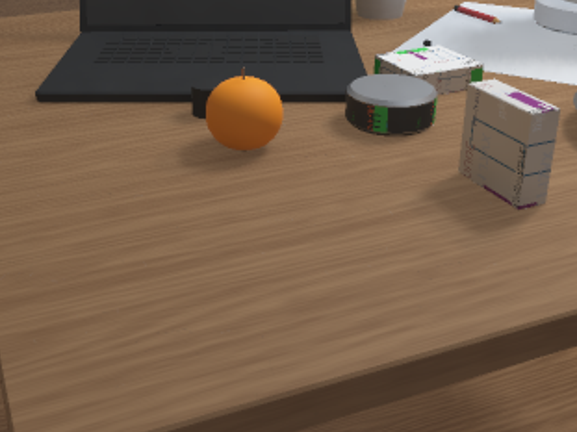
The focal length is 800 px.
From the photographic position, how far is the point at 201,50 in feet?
3.058

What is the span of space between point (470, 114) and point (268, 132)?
0.168 meters

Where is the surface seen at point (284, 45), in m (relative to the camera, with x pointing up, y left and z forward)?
(0.207, 0.004, 0.954)

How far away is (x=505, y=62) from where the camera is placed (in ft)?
3.095

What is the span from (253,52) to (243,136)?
28.0 centimetres

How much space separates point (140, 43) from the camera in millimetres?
958

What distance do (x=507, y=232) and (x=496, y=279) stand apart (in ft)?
0.213

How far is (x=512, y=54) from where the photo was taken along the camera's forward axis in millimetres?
969

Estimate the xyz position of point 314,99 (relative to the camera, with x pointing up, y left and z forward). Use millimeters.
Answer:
(120, -27, 815)

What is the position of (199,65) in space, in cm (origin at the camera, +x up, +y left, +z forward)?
(17.0, 10.0, 88.5)

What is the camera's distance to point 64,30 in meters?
1.056

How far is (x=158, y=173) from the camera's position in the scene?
666 mm

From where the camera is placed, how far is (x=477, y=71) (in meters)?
0.851

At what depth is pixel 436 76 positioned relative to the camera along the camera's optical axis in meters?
0.830

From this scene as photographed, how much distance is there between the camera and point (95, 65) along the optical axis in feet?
2.896
